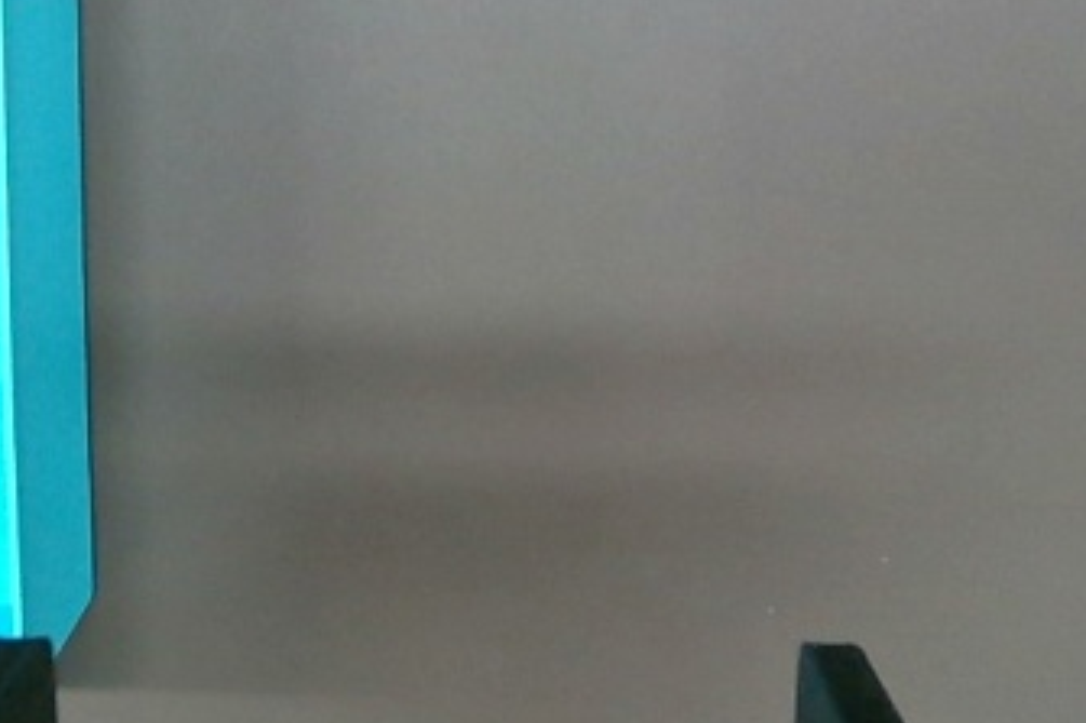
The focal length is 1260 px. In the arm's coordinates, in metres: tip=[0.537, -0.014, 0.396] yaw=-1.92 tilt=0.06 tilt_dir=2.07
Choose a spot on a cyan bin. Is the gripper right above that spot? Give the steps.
Cyan bin: pixel (43, 283)
Going straight down, the gripper lands at: (528, 211)
Offset right in the image ≈ -0.198 m
Offset up in the image ≈ -0.019 m
Image right, in the arm's axes = (cos(yaw), sin(yaw)) = (cos(-1.92), sin(-1.92)) = (-0.342, -0.940)
Image up, in the arm's axes = (-sin(yaw), cos(yaw)) = (0.940, -0.342)
Move = offset right · image right + offset up · image up = -0.198 · (-0.342, -0.940) + (-0.019) · (0.940, -0.342) = (0.050, 0.193) m
Target = tip + move = (0.537, -0.014) + (0.050, 0.193) = (0.587, 0.179) m
Length of the move = √(0.050² + 0.193²) = 0.199 m
Lined up (within 0.02 m)? 0.199 ≥ 0.02, so no
